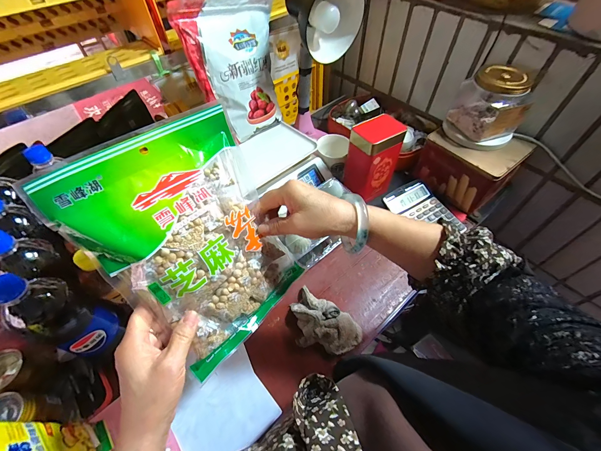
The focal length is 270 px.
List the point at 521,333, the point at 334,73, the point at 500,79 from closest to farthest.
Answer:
the point at 521,333 → the point at 500,79 → the point at 334,73

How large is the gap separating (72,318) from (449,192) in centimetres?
70.8

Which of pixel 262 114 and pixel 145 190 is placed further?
pixel 262 114

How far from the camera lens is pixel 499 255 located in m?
0.292

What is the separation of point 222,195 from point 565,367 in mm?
311

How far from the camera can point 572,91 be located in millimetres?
433

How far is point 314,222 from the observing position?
0.958ft

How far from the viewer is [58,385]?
1.390 feet

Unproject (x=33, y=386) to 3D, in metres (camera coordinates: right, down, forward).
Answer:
(-0.382, 0.231, 0.393)

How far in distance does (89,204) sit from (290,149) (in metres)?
0.470

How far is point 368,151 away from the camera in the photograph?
528 mm

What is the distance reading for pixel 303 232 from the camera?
293mm

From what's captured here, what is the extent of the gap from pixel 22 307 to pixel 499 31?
2.728 feet

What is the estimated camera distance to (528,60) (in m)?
0.483

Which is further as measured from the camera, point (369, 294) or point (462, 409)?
point (369, 294)

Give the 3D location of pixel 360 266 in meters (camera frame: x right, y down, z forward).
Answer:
(0.123, 0.083, 0.562)

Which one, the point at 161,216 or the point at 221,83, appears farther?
the point at 221,83

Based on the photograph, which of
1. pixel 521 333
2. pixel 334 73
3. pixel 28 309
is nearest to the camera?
pixel 521 333

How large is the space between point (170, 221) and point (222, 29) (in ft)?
1.532

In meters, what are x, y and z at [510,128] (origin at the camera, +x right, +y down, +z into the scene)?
(0.397, -0.183, 0.518)

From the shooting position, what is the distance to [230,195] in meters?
0.299

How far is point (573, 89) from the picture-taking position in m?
0.431

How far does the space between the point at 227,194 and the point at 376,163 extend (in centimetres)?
35.4
